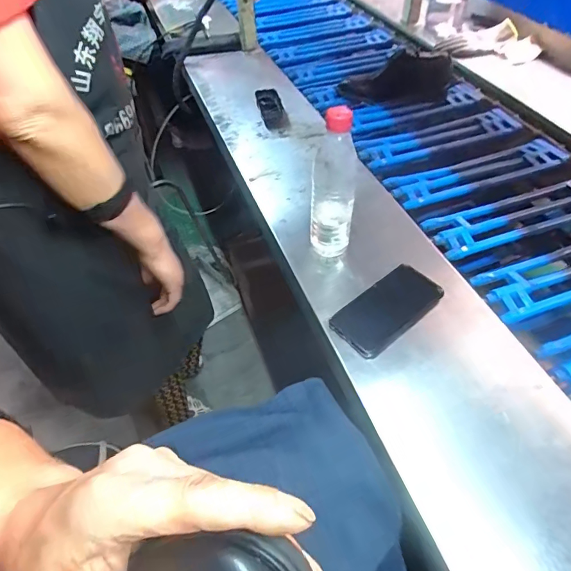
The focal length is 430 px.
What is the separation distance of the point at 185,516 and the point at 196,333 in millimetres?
940

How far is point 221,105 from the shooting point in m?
1.064

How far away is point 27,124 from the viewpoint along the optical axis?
1.393ft

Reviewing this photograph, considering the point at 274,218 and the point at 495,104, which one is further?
the point at 495,104

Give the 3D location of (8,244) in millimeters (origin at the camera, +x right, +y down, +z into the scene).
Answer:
(-360, -54, 554)

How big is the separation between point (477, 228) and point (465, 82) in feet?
2.078

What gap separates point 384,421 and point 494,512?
0.459ft

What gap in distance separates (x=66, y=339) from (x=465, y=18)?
1.511m

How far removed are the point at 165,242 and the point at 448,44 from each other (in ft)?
3.520

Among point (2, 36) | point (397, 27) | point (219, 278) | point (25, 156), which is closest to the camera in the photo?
point (2, 36)

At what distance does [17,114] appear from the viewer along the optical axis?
418 millimetres

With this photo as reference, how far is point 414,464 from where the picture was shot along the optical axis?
47.4 centimetres

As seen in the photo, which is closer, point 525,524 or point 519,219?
point 525,524

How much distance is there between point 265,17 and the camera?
1.578 meters

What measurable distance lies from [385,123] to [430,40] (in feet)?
1.583

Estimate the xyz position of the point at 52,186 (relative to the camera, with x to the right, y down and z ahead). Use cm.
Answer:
(-27.1, -11.5, 49.4)

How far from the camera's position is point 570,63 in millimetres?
1157

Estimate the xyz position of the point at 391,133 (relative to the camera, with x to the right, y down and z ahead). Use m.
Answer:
(0.258, -0.369, 1.034)

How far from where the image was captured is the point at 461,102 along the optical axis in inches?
43.42

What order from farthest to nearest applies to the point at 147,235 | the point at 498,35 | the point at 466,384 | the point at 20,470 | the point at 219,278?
the point at 219,278
the point at 498,35
the point at 147,235
the point at 466,384
the point at 20,470

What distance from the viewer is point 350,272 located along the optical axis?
663mm

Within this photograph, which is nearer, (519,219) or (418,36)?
(519,219)

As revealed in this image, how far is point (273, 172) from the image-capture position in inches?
33.60
